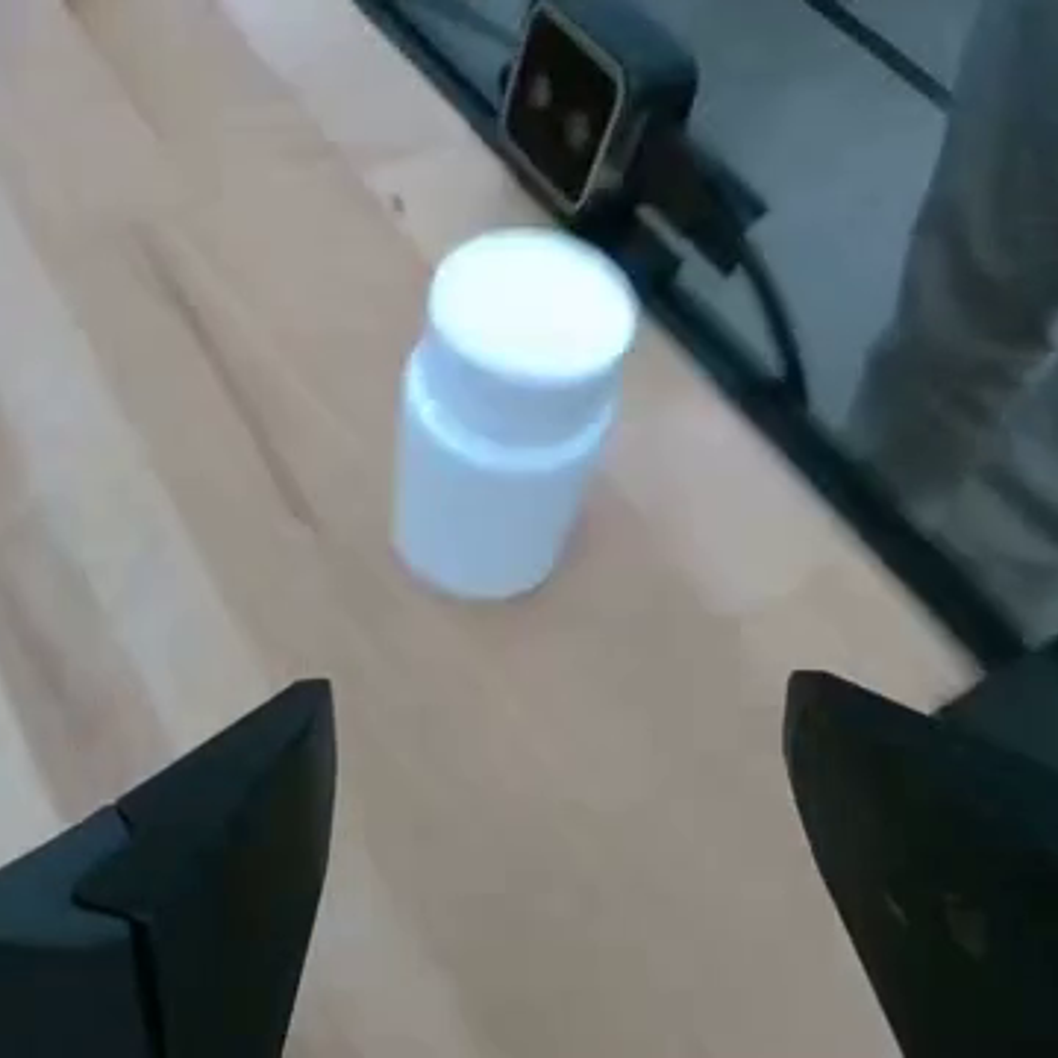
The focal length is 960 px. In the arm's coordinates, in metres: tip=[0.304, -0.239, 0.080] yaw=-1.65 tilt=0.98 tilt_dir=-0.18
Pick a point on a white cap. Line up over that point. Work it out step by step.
White cap: pixel (533, 312)
Where the gripper would land: (455, 894)
Gap right in the image ≈ 0.002 m
Gap up in the image ≈ 0.074 m
Image right, in the arm's axes = (cos(yaw), sin(yaw)) = (cos(-1.65), sin(-1.65)) = (-0.079, -0.997)
Image up, in the arm's axes = (-sin(yaw), cos(yaw)) = (0.997, -0.079)
Move = gap right × image right + gap up × image up = 0.002 × (-0.079, -0.997) + 0.074 × (0.997, -0.079) = (0.074, -0.008) m
New position = tip + move = (0.304, -0.239) + (0.074, -0.008) = (0.378, -0.247) m
Length of the move = √(0.074² + (-0.008)²) = 0.074 m
Lined up already (within 0.02 m)? 0.074 ≥ 0.02, so no
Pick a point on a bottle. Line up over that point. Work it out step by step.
Bottle: pixel (512, 365)
Where the gripper would land: (455, 894)
Gap right in the image ≈ -0.002 m
Gap up in the image ≈ 0.062 m
Image right, in the arm's axes = (cos(yaw), sin(yaw)) = (cos(-1.65), sin(-1.65)) = (-0.079, -0.997)
Image up, in the arm's axes = (-sin(yaw), cos(yaw)) = (0.997, -0.079)
Move = gap right × image right + gap up × image up = -0.002 × (-0.079, -0.997) + 0.062 × (0.997, -0.079) = (0.062, -0.003) m
New position = tip + move = (0.304, -0.239) + (0.062, -0.003) = (0.366, -0.242) m
Length of the move = √(0.062² + (-0.003)²) = 0.062 m
Lined up already (within 0.02 m)? 0.062 ≥ 0.02, so no
